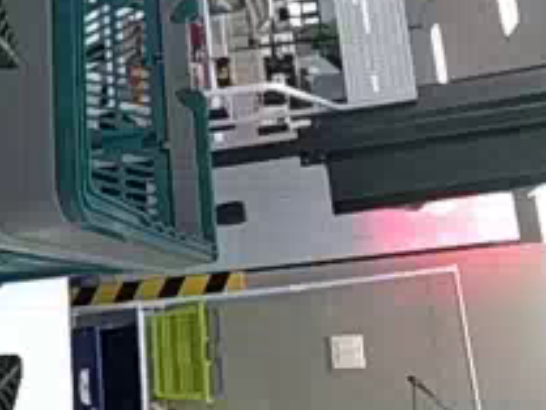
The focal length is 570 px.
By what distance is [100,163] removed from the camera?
0.579 meters

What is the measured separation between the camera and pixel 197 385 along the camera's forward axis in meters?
1.916

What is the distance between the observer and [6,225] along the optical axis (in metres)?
0.264

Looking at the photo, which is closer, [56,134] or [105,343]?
[56,134]

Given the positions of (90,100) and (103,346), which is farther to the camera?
(103,346)

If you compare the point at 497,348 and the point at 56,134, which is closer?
the point at 56,134

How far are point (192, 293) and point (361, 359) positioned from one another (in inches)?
28.02

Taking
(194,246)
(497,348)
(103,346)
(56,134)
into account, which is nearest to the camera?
(56,134)

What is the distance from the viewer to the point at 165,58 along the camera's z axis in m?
0.584

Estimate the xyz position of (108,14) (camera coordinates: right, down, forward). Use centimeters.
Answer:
(-17.8, -20.6, 60.3)

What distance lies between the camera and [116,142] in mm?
580

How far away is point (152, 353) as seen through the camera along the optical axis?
196.7 centimetres

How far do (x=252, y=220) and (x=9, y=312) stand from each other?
1702 mm

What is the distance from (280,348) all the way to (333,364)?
0.209 metres

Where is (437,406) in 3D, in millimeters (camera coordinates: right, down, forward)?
(601, 741, 2107)

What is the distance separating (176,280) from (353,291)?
71.8cm

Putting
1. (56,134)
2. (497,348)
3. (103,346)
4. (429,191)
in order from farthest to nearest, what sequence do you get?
1. (497,348)
2. (103,346)
3. (429,191)
4. (56,134)

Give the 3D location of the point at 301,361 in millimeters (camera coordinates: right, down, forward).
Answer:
(107, 609, 2206)

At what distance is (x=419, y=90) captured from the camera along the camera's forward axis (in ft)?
5.432

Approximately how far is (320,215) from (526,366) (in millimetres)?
937

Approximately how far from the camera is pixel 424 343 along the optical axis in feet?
7.101

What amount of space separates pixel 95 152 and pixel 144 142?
54mm

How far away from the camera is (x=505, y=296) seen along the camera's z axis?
2.151m
